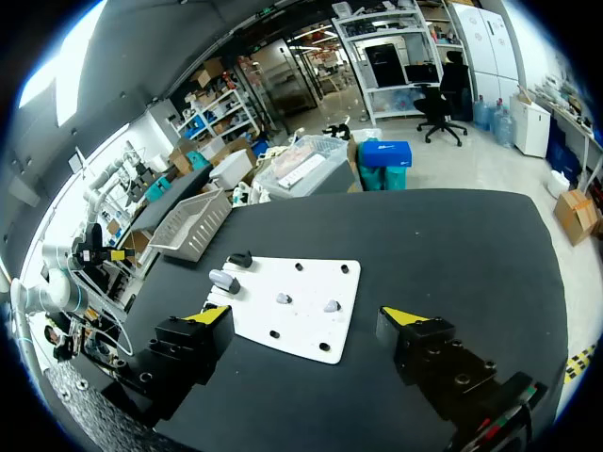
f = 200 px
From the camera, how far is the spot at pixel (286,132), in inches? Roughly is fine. roughly 141 in
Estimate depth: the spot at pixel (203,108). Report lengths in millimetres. roughly 3009 mm
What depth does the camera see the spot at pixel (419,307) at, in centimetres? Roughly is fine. roughly 22 cm
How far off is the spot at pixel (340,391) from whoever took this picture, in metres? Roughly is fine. roughly 0.19 m
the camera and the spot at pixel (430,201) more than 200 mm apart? yes
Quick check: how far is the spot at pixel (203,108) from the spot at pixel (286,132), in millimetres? roughly 1833 mm
